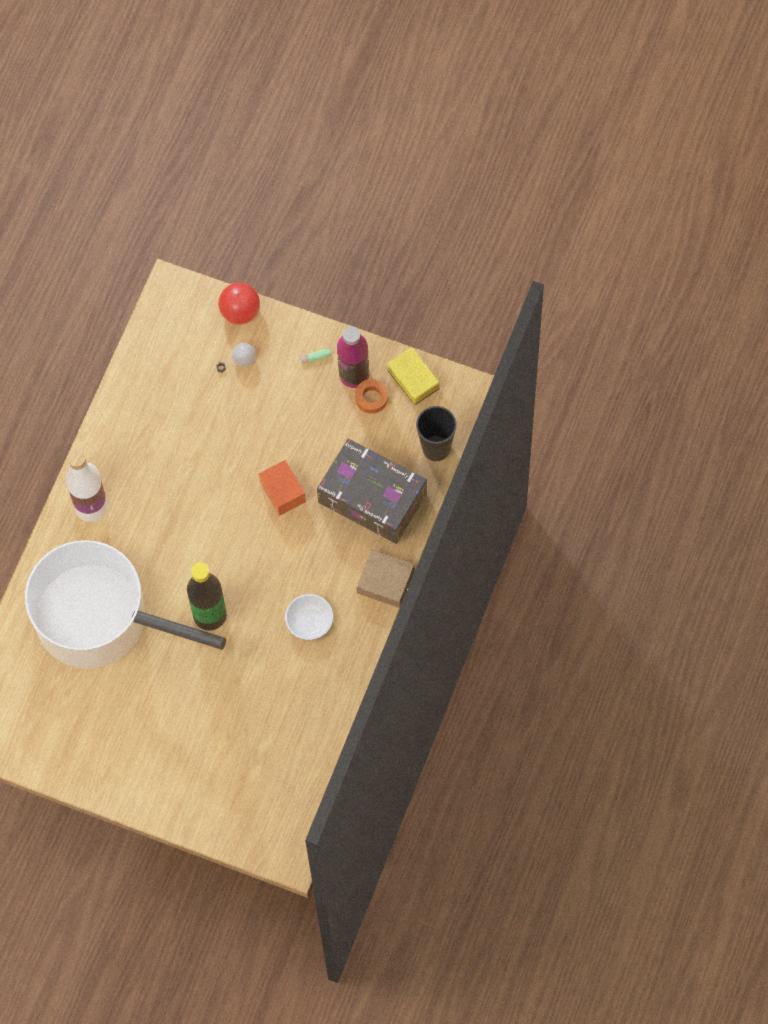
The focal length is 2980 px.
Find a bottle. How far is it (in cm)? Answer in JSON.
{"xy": [85, 488], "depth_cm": 517.4}
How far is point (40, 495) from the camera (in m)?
6.00
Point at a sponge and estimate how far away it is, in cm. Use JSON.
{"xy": [413, 376], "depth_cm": 536.7}
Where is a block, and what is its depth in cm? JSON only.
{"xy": [282, 487], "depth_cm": 528.1}
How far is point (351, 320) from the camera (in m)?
6.13
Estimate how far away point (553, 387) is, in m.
6.07
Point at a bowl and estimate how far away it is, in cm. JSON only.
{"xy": [309, 616], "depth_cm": 523.8}
